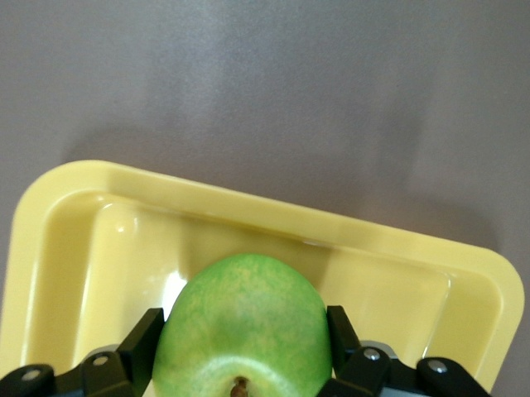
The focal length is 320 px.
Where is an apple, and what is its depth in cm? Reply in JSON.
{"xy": [244, 332], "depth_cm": 11.9}
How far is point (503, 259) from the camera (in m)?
0.163
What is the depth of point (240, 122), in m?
0.169
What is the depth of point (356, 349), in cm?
11.4
